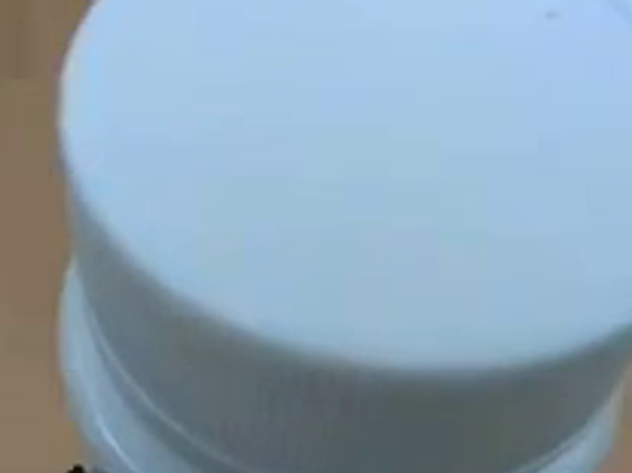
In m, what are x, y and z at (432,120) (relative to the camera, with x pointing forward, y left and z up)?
(0.052, -0.006, 0.006)

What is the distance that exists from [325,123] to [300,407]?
1.4 cm

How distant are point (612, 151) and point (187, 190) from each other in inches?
0.84

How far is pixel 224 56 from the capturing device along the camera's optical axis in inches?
2.11

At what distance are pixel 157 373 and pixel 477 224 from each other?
0.059ft

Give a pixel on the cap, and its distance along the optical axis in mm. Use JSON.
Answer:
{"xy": [395, 138], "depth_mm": 51}

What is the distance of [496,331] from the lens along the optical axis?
0.05 metres

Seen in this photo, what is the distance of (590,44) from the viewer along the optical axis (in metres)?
0.06

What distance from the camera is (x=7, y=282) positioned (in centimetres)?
32.7

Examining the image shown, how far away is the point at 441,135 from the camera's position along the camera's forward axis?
0.169ft

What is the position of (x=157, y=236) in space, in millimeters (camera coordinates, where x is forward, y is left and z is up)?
(46, 8, 0)

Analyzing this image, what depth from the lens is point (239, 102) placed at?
5.2 centimetres

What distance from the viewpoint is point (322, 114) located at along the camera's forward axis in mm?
52

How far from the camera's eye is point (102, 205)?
4.7 cm
